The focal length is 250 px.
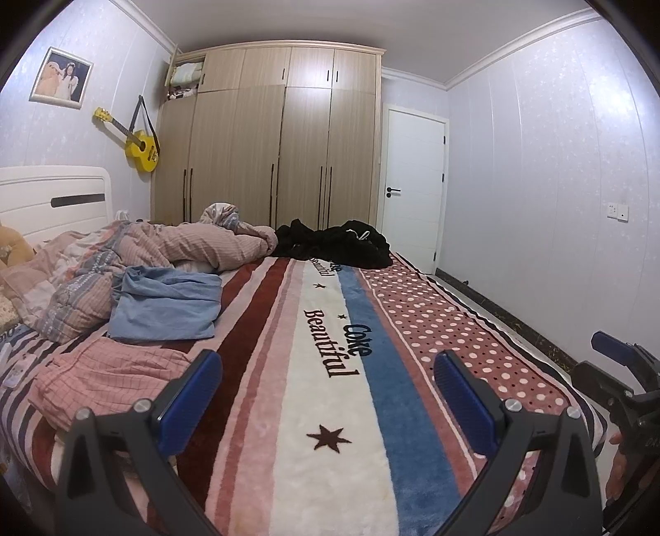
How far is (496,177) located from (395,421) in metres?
2.397

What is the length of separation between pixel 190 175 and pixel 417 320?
2.268 metres

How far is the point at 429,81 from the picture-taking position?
2294 millimetres

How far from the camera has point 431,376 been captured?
415 millimetres

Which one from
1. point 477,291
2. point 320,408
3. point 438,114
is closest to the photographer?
point 320,408

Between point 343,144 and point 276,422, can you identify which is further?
point 343,144

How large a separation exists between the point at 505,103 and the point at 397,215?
71.59 inches

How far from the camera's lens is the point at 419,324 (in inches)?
24.56

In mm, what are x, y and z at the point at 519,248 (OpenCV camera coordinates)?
(1566, -245, 1634)

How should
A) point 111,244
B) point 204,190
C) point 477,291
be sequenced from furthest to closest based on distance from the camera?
point 477,291 → point 204,190 → point 111,244

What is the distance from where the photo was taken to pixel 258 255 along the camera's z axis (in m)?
1.189

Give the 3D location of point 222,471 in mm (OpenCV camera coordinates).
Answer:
(-127, 233, 217)

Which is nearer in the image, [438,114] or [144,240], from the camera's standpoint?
[144,240]

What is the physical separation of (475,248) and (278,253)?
2.037 metres

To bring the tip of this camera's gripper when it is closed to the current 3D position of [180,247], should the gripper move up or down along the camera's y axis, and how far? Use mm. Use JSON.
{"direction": "up", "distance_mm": 143}

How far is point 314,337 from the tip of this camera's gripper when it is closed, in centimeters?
44.2

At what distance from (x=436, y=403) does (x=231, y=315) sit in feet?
1.766

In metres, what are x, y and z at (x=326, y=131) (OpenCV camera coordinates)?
(-0.016, -1.290, 1.970)

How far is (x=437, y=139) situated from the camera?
2.574 meters

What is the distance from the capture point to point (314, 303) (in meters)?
0.736

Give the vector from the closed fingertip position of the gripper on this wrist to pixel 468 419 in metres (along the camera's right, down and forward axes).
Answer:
(0.053, 0.019, -0.057)

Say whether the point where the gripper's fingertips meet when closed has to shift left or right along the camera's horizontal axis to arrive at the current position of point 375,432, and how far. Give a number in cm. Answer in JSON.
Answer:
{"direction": "right", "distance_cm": 6.6}

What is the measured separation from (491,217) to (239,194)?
2333 millimetres

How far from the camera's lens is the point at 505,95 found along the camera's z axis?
141.1 centimetres

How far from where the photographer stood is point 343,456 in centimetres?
25.9

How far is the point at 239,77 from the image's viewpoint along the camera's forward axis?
170.5 cm

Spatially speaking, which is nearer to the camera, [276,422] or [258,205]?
[276,422]
